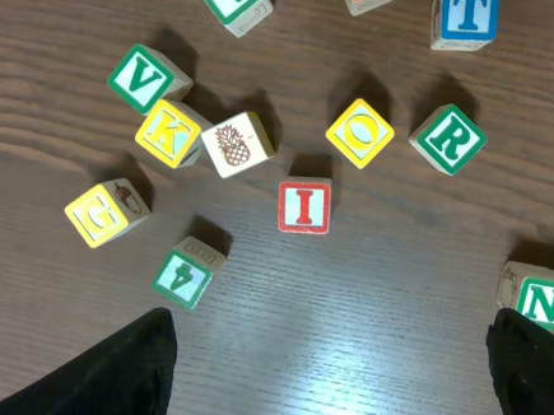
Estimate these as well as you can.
**Question:** how far left or right do the fingers have to go to be in line with the yellow block near 97,217
Report lengths in centimetres. Return JSON. Positive means right.
**Answer:** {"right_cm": -13.9}

**Question:** What forward advance puts the fingertips level with the yellow block near 97,217? Report lengths in centimetres. Return JSON.
**Answer:** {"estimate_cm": 14.4}

**Question:** Would you need to slide right to line up with the yellow-faced cube near 359,134? Return JSON.
**Answer:** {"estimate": true}

